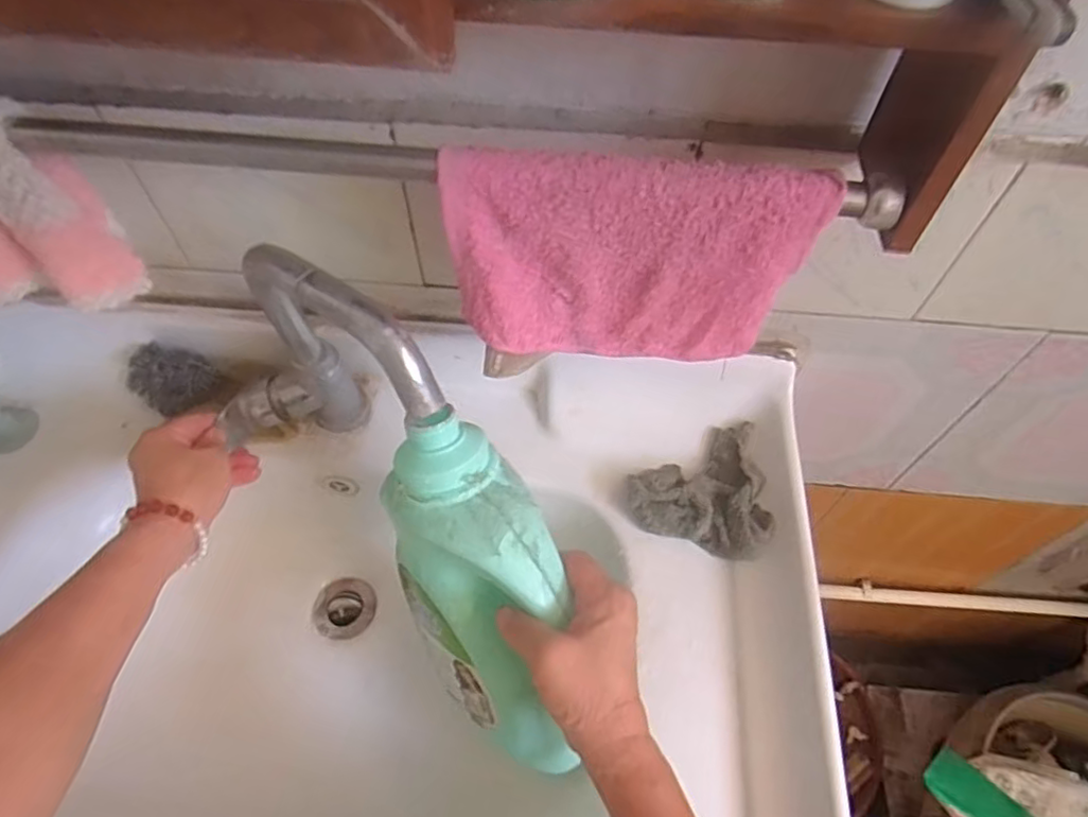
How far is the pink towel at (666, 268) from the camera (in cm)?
39.4
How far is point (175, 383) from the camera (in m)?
0.569
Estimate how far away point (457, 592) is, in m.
0.377
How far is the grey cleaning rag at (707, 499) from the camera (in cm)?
54.4
